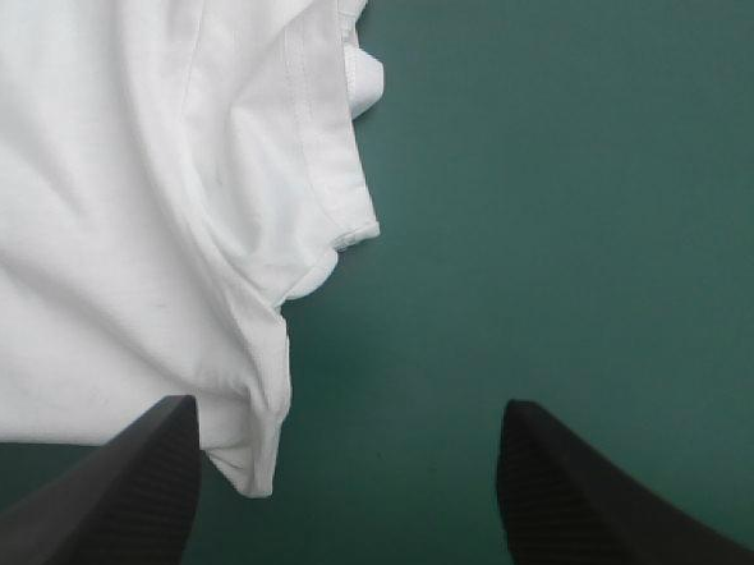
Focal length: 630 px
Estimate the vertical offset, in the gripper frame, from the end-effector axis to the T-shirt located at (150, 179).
19 millimeters up

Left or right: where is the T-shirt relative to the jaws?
left

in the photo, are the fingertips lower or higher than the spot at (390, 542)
higher

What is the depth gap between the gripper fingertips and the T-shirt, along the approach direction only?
152 millimeters

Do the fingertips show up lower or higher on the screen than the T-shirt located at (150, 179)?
lower

